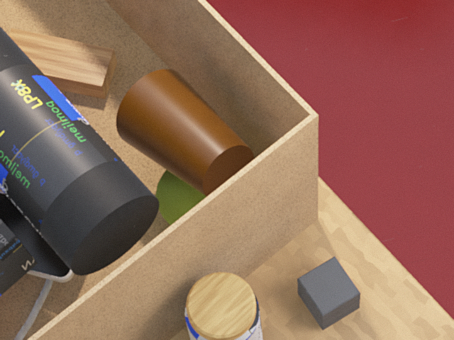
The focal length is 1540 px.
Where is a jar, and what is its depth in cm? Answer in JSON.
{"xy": [223, 309], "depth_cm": 125.9}
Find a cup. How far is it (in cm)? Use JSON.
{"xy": [181, 131], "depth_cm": 130.9}
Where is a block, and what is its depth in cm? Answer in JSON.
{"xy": [69, 62], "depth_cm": 146.1}
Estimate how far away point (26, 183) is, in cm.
119.7
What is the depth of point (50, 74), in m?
1.457
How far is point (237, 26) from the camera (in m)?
2.350
